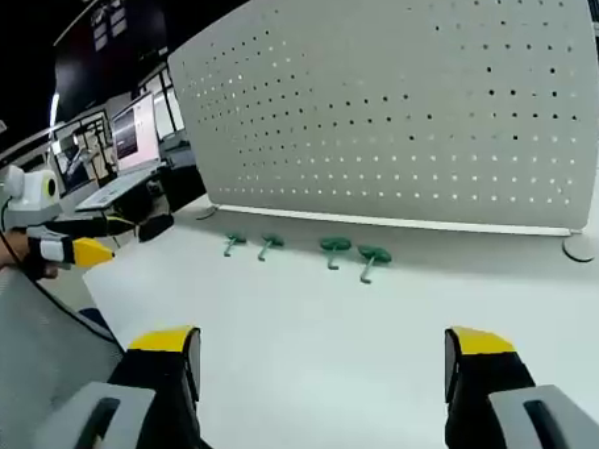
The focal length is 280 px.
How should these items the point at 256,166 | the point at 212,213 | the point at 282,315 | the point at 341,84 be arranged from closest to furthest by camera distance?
the point at 282,315 → the point at 341,84 → the point at 256,166 → the point at 212,213

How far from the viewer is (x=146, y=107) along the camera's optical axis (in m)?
0.741

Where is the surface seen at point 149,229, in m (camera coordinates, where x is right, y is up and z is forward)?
(-0.353, -0.019, 0.588)

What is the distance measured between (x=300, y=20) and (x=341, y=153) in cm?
19.7

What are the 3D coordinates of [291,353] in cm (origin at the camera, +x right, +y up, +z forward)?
(-0.9, -12.1, 24.1)

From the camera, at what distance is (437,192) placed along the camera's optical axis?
1.063 feet

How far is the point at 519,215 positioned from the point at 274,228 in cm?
37.8

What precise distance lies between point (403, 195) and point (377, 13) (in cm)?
23.8

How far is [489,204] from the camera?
0.947 feet

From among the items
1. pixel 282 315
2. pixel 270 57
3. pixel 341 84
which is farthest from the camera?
pixel 270 57

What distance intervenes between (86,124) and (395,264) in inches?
210.19

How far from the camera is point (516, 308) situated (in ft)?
0.638

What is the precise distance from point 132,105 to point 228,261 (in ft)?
2.472

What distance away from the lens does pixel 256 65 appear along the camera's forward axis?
37.4cm

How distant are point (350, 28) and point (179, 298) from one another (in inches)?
16.53

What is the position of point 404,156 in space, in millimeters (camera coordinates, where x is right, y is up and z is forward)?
(132, 85, 325)

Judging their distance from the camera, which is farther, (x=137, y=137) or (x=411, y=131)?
(x=137, y=137)

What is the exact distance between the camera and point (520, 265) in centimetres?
23.5

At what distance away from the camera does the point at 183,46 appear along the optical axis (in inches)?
17.29

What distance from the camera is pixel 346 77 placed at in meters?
0.311

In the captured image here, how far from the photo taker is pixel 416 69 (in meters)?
0.258

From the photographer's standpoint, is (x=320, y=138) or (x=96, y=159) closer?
(x=320, y=138)

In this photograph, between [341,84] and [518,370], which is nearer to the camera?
[518,370]
